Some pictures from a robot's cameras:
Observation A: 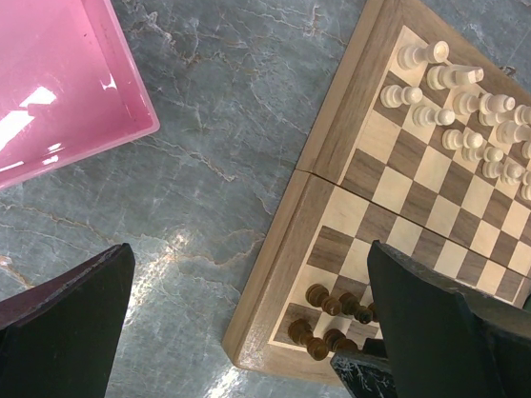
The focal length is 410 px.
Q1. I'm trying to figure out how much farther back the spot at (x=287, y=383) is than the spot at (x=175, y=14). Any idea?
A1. 89 mm

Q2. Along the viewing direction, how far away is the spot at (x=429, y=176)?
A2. 324 mm

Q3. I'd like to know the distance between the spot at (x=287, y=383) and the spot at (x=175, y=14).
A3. 286 mm

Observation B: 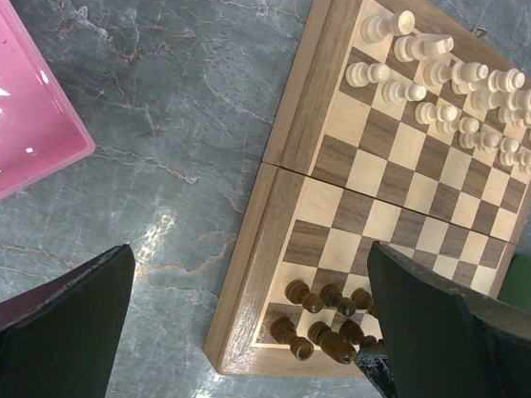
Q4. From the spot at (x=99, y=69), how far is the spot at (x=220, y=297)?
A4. 164 mm

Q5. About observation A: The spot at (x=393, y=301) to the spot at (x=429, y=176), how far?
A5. 224 mm

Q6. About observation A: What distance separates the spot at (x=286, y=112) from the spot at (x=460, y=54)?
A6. 144 mm

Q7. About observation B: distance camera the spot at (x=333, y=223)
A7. 288 mm

